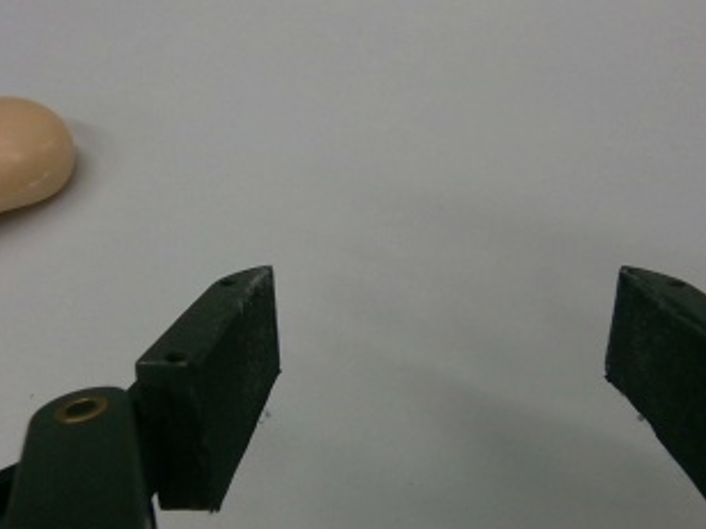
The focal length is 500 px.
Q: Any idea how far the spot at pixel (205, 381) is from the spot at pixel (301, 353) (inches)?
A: About 3.0 inches, straight-line.
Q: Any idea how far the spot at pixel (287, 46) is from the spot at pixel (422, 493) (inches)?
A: About 8.2 inches, straight-line.
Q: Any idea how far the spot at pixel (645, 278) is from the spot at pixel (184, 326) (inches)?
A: About 3.1 inches, straight-line.
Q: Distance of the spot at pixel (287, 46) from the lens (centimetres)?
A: About 24.4 centimetres.
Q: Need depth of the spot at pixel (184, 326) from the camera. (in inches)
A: Approximately 3.0 inches.
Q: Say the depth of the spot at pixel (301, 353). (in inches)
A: The camera is 5.7 inches from the spot at pixel (301, 353).
